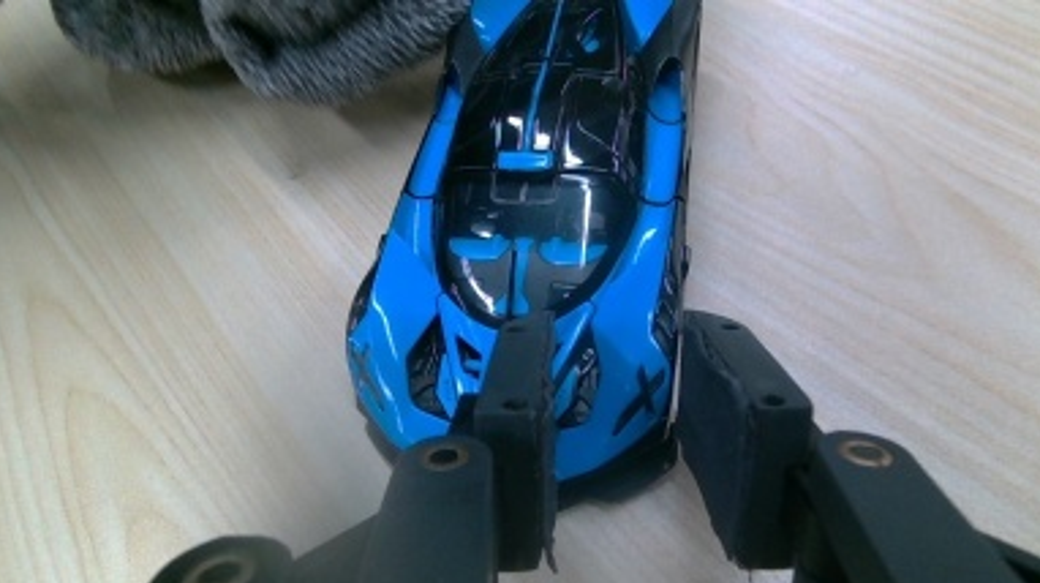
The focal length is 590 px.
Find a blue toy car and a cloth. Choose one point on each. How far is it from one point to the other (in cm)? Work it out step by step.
Blue toy car: at (540, 224), depth ≈ 10.3 cm
Cloth: at (311, 50), depth ≈ 16.5 cm
Gap in the image plane ≈ 8.9 cm
Depth gap = 16.5 - 10.3 = 6.2 cm
Distance = sqrt(gap in the image plane^2 + depth gap^2) = sqrt(8.9^2 + 6.2^2) = 10.8 cm
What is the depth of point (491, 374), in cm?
7.9
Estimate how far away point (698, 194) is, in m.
0.15
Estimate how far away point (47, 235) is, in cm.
18.2
